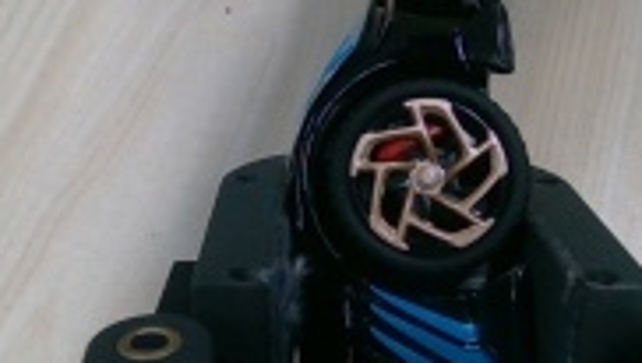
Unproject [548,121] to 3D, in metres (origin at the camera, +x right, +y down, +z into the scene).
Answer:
(0.055, -0.015, 0.185)

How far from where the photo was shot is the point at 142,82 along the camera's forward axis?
0.20m

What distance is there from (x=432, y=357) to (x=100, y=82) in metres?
0.15

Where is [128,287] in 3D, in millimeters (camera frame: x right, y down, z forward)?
(-45, 25, 179)

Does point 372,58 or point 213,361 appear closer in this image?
point 213,361

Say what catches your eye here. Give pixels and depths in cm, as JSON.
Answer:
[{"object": "small black toy car", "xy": [425, 170], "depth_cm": 8.5}]

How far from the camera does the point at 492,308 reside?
0.09m

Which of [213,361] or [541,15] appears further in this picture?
[541,15]

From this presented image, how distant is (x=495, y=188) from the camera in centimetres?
8.7

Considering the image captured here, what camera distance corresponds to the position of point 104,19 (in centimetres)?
21.3

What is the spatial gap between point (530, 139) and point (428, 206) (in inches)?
4.12

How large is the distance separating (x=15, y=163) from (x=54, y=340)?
4.9 centimetres

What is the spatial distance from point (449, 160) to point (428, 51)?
0.01 m

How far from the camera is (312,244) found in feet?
0.29

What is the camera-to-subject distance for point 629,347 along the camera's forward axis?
0.243 feet

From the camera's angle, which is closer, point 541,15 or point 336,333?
point 336,333

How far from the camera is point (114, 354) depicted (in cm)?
6.9

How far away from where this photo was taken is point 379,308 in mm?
85
